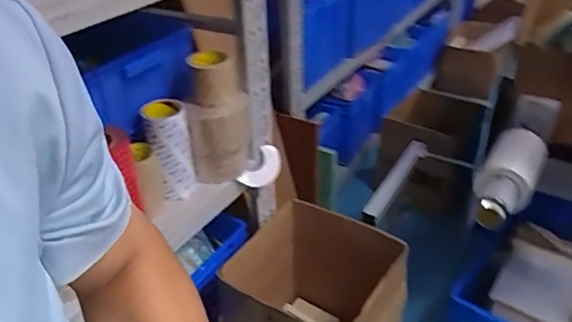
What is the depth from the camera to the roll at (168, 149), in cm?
112.8
